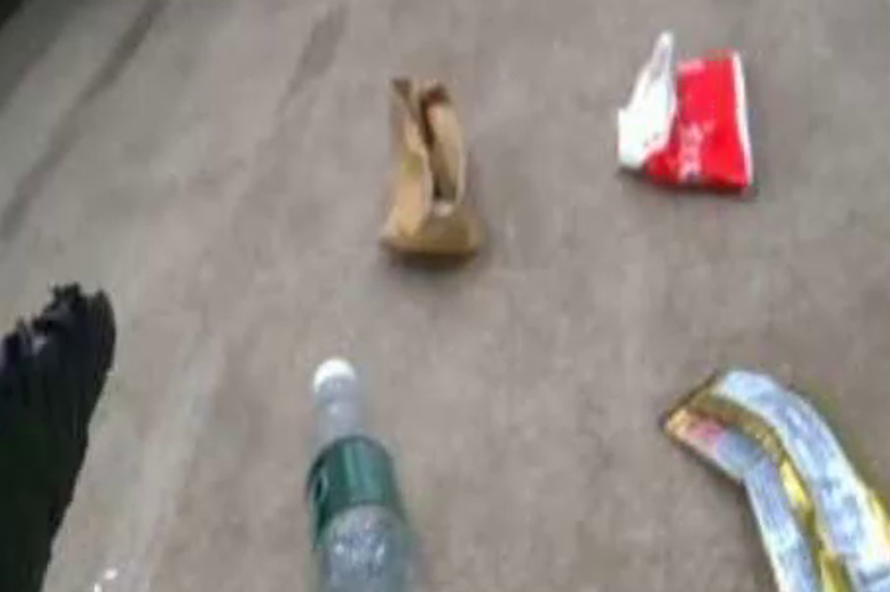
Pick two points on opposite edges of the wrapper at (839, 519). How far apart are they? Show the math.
Physical size ≈ 7.0 cm
Opposite edges: (766, 560), (881, 496)
Size in pixels = √((881 - 766)² + (560 - 496)²) = 132 px
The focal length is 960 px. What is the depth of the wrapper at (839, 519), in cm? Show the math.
Depth = focal length × physical size / size in pixels = 960 × 7.0 / 132 = 50.9 cm
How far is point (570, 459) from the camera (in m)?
0.627
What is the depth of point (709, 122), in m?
0.787
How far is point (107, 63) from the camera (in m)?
1.315
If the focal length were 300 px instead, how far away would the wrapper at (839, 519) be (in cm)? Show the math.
Depth = focal length × physical size / size in pixels = 300 × 7.0 / 132 = 15.9 cm
